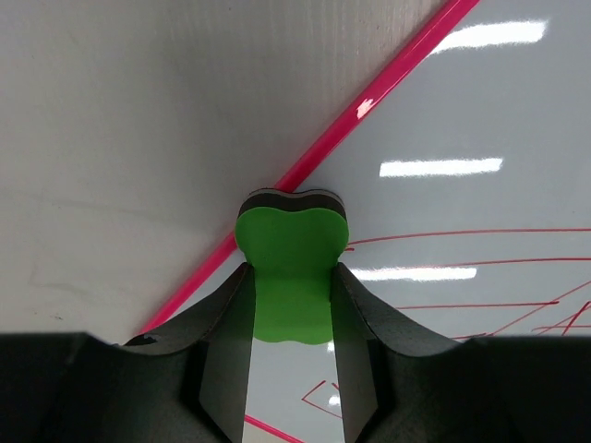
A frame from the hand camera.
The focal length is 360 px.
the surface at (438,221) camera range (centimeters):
14.5
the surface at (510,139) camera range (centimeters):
12.4
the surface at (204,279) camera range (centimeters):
17.4
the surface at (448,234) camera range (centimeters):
14.8
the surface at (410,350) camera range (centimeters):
6.4
